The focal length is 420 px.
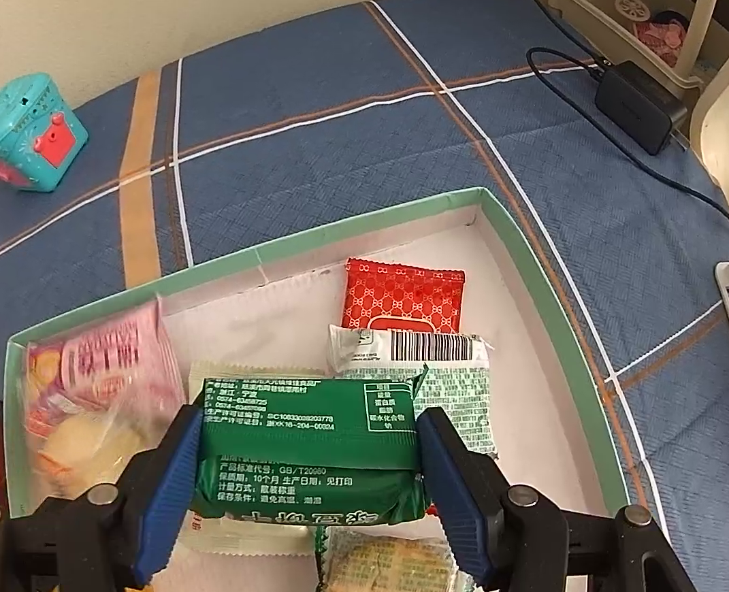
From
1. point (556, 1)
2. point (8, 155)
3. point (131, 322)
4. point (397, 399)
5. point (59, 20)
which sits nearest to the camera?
point (397, 399)

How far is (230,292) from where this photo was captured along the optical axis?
0.704ft

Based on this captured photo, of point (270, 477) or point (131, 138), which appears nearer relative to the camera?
point (270, 477)

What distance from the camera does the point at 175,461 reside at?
8.4 centimetres

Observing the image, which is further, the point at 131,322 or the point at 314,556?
the point at 131,322

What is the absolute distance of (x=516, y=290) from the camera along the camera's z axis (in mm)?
203

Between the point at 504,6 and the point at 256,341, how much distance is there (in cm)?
40.5

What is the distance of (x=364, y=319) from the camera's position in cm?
19.7

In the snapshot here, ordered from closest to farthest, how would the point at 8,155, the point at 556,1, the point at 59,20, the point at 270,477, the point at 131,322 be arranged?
the point at 270,477, the point at 131,322, the point at 8,155, the point at 59,20, the point at 556,1

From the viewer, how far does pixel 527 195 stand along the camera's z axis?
0.772ft

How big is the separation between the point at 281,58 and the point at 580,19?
0.354m

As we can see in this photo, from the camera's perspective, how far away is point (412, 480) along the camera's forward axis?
10.7cm

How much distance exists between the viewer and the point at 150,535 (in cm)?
6.3

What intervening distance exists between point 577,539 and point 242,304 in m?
0.188

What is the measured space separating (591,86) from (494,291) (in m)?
0.225

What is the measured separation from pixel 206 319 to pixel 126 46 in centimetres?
32.3

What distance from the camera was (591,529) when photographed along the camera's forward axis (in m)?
0.071

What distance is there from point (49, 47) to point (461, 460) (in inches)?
18.78

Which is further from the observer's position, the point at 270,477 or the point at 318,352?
the point at 318,352

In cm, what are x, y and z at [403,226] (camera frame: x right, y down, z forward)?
(2.1, -3.5, 21.3)

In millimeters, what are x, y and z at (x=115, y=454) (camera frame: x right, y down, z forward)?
(-101, 67, 143)

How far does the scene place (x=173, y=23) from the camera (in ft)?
1.041

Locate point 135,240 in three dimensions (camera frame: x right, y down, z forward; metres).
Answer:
(-0.143, -0.036, 0.235)
